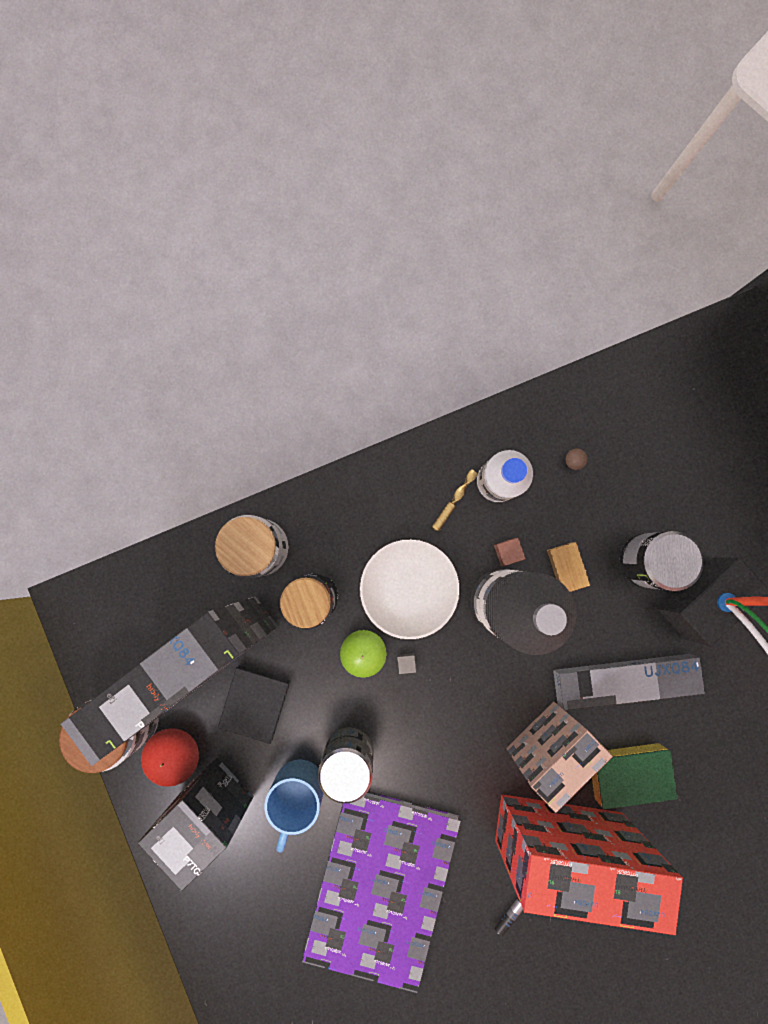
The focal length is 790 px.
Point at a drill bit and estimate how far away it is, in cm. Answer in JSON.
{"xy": [452, 505], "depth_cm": 107.5}
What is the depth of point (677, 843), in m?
1.063
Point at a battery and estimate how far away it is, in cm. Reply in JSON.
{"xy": [509, 918], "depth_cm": 104.3}
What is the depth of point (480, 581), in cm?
105.2
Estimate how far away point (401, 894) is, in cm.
103.6
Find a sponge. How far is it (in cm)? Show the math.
Pixel: (635, 777)
Endpoints: (629, 747), (637, 804)
Span in pixels = sqrt((637 - 629)**2 + (804 - 747)**2) = 58 px
True span ~ 7.2 cm
Depth = focal length * true span / span in pixels = 790 * 7.2 / 58 = 98.1 cm
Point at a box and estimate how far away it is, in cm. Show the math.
Pixel: (197, 824)
Endpoints: (174, 799), (224, 849)
Span in pixels = sqrt((224 - 174)**2 + (849 - 799)**2) = 71 px
True span ~ 8.0 cm
Depth = focal length * true span / span in pixels = 790 * 8.0 / 71 = 89.0 cm
